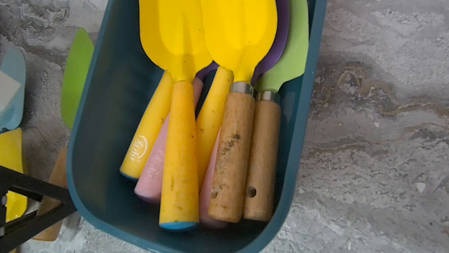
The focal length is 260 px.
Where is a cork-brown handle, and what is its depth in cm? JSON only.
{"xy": [266, 130], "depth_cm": 18.3}
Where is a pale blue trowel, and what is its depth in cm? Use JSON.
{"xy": [8, 120], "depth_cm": 31.2}
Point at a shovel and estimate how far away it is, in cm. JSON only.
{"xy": [172, 37], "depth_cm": 21.6}
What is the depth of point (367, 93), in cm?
19.5
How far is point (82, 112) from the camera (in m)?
0.19
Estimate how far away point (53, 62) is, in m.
0.32
